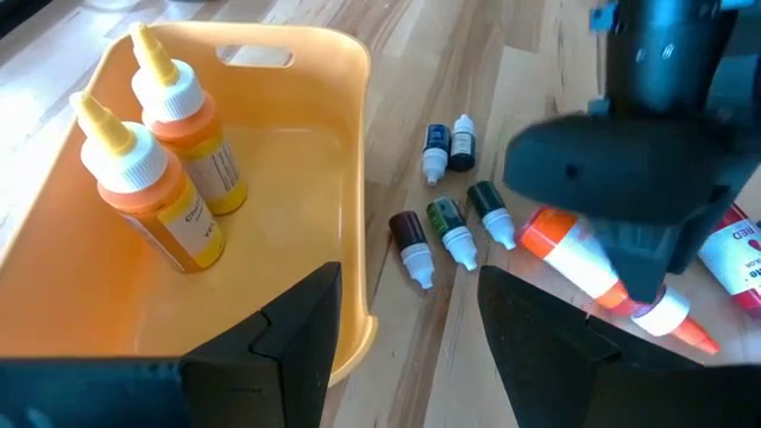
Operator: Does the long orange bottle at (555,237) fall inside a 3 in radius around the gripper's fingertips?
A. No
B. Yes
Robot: A.
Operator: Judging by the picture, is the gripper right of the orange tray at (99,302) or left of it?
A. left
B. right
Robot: B.
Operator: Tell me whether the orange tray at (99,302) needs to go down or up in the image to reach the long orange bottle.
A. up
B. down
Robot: A.
